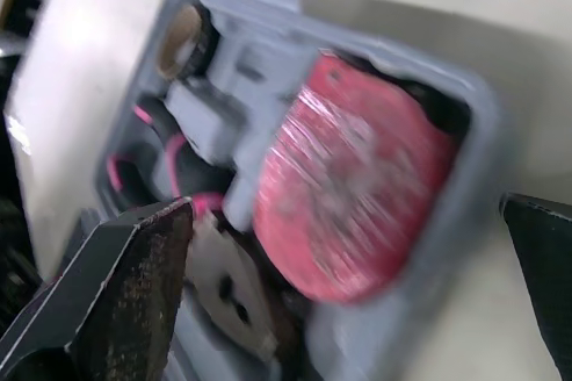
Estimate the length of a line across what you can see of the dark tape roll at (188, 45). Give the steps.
Physical size: about 3.3 cm
Endpoints: (174, 78), (205, 8)
Size in pixels = sqrt((205 - 174)^2 + (78 - 8)^2) = 77 px
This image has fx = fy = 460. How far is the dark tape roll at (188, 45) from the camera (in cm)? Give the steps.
Depth = focal length * physical size / size in pixels = 460 * 3.3 / 77 = 19.7 cm
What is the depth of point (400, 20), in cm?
12.5
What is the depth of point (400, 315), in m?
0.099
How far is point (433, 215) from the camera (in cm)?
9.4
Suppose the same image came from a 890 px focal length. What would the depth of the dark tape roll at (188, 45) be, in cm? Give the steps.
Depth = focal length * physical size / size in pixels = 890 * 3.3 / 77 = 38.1 cm
